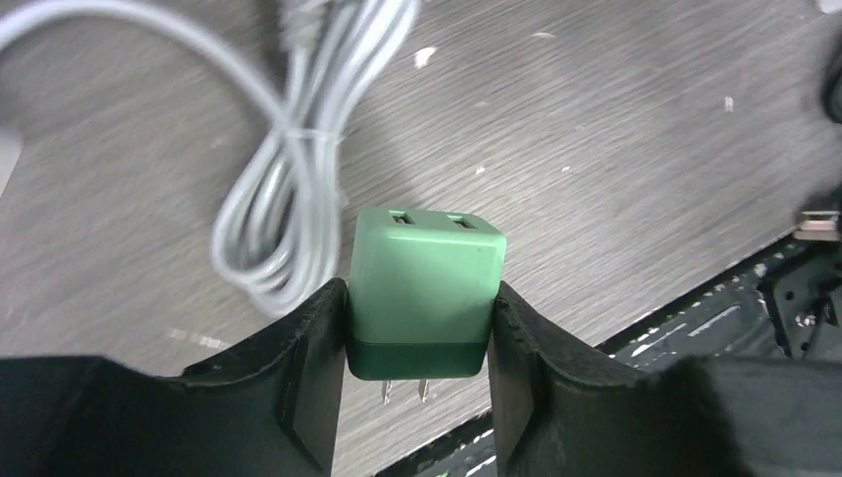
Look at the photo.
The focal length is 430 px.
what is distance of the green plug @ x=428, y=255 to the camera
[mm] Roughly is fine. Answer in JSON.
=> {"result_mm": 112}
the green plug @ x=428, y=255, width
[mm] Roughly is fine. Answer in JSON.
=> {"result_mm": 40}
